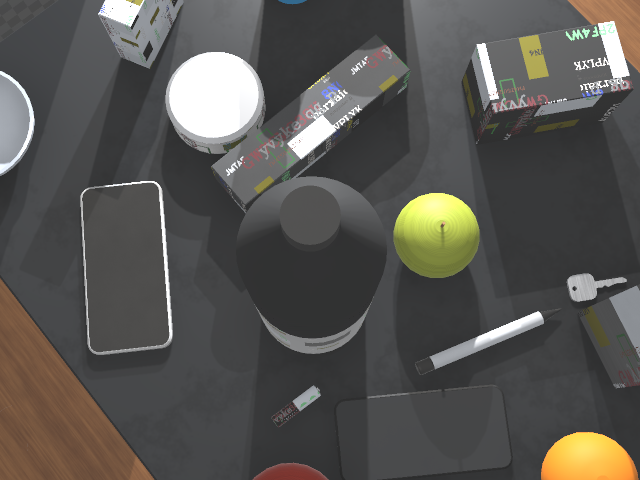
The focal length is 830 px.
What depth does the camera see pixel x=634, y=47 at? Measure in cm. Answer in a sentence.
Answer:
Pixel x=634, y=47 is at a depth of 160.9cm.
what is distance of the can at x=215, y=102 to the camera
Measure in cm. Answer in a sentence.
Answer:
The z-distance from the camera to the can at x=215, y=102 is 71.2cm.
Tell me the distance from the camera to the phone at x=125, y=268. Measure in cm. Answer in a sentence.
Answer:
From where the picture was taken, the phone at x=125, y=268 is about 70.7cm away.
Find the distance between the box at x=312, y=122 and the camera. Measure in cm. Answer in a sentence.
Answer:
The camera depth at the box at x=312, y=122 is 70.5cm.
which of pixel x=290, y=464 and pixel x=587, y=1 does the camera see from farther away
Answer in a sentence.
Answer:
Between pixel x=290, y=464 and pixel x=587, y=1, the one lying at greater depth is pixel x=587, y=1.
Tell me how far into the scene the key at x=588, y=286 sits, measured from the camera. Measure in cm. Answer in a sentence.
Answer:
The distance between the lens and the key at x=588, y=286 is 70.9cm.
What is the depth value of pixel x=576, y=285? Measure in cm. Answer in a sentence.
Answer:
The estimated depth of pixel x=576, y=285 from the camera is 70.9cm.
